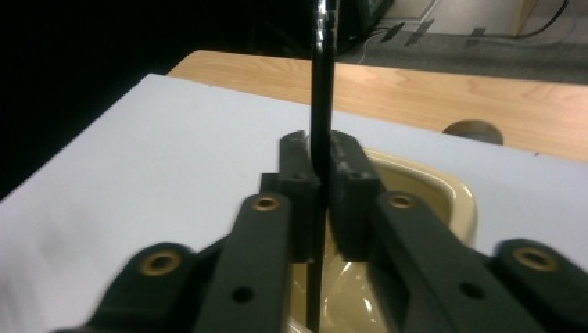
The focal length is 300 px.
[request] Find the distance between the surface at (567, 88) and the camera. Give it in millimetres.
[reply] roughly 266 mm
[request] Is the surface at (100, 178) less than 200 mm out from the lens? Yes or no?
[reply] no
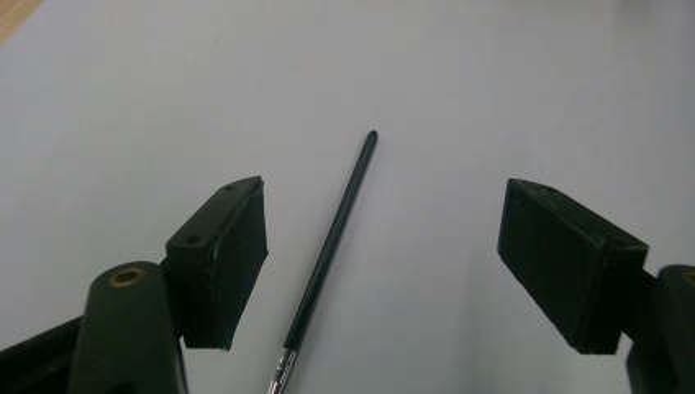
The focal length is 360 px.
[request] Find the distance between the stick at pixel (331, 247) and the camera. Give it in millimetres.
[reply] roughly 164 mm
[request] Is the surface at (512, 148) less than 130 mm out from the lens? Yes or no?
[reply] no
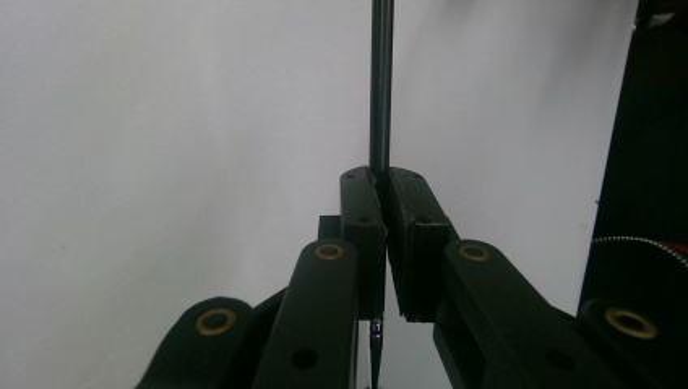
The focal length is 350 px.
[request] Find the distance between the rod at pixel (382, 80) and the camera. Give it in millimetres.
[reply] roughly 106 mm
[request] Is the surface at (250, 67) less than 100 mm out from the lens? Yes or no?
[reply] no
